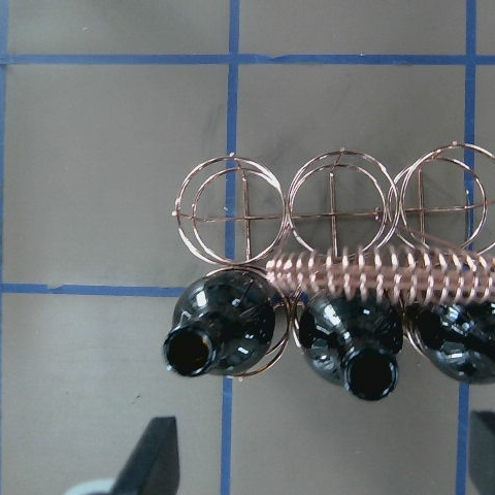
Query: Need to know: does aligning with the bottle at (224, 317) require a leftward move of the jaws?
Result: Yes
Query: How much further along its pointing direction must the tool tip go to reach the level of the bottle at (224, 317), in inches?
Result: 4.4
